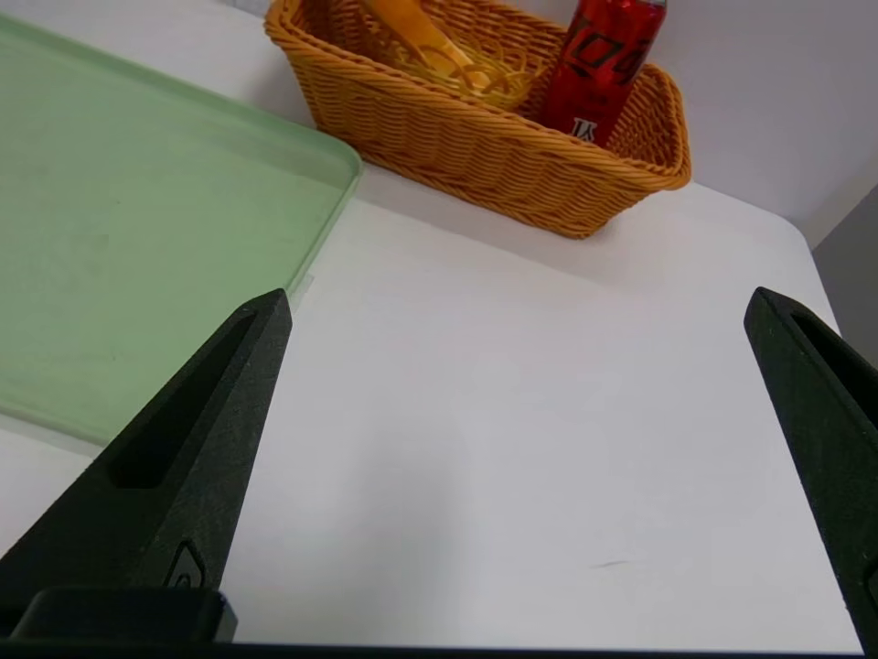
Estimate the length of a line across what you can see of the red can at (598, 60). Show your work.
Actual size ≈ 5.3 cm
Endpoints: (563, 45), (635, 76)
Apparent size = √((635 − 563)² + (76 − 45)²) = 78 px
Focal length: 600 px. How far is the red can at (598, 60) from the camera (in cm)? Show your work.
Distance = focal length × actual size ÷ apparent size = 600 × 5.3 ÷ 78 = 40.8 cm
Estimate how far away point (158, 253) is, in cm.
32.7
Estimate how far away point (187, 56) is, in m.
0.46
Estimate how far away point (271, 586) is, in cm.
23.6
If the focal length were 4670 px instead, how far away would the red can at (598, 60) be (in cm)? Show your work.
Distance = focal length × actual size ÷ apparent size = 4670 × 5.3 ÷ 78 = 317.3 cm
